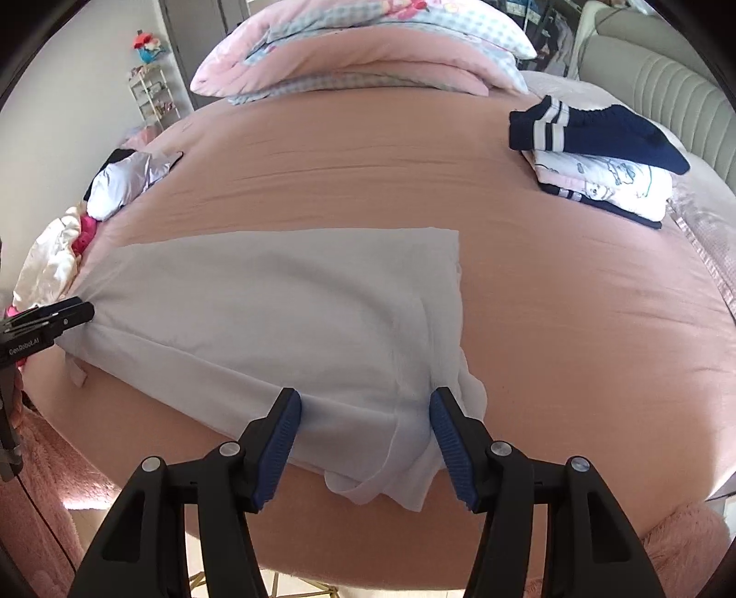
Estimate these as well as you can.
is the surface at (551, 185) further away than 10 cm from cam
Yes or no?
yes
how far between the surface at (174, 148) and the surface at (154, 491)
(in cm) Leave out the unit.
86.8
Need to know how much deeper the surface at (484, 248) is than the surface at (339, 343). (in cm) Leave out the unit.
5.6
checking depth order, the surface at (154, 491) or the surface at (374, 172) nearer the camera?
surface at (154, 491)
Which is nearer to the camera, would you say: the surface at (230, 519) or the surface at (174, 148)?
surface at (230, 519)
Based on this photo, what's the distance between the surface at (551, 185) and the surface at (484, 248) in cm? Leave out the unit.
14.0
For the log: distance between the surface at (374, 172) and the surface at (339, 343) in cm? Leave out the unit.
21.6
